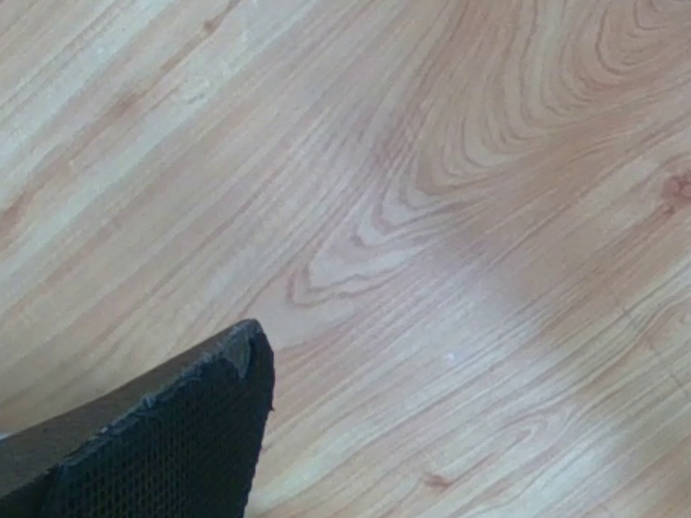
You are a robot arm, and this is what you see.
Please tell me the depth of the spot at pixel column 218, row 455 as seen from the camera.

0.133 m

depth from camera for the spot at pixel column 555, row 165

0.308 m

I want to know how far the spot at pixel column 644, row 426 is from the spot at pixel column 660, row 188.

0.083 m

Which is closer: the spot at pixel column 186, row 494, the spot at pixel column 660, row 188?

the spot at pixel column 186, row 494

Kindly provide the distance between the spot at pixel column 218, row 455 and the spot at pixel column 353, row 192.

0.198 m

